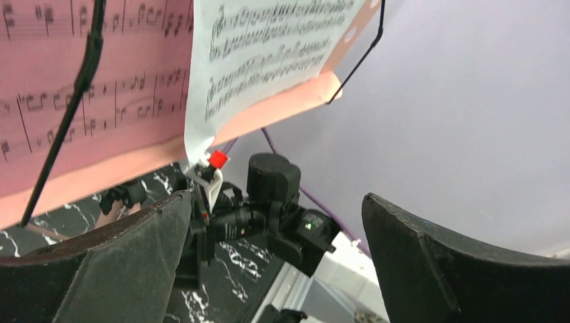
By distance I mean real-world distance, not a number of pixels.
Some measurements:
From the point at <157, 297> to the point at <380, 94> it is 50.4cm.
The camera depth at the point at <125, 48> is 12.4cm.
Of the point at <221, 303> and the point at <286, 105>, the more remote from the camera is the point at <221, 303>.
